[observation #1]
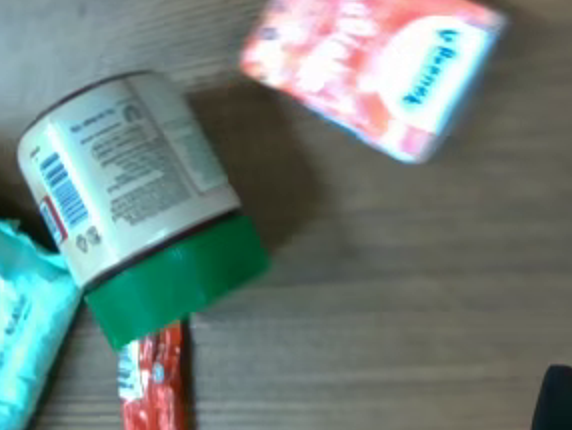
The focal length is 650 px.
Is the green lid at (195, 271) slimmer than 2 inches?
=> Yes.
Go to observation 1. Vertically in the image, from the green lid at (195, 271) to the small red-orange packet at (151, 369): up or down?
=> Down.
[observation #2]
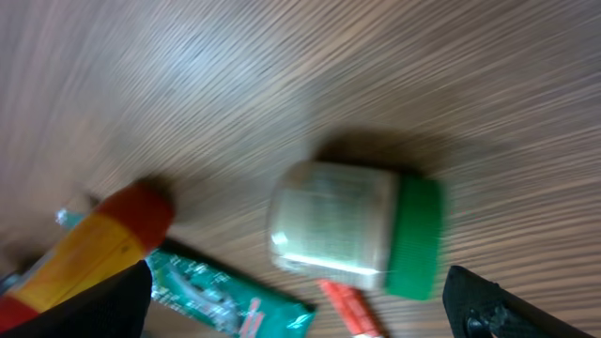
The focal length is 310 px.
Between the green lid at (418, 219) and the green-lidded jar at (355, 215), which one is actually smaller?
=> The green lid.
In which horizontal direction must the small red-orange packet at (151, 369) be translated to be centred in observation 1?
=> Right.
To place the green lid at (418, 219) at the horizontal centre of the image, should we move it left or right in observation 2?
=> Left.
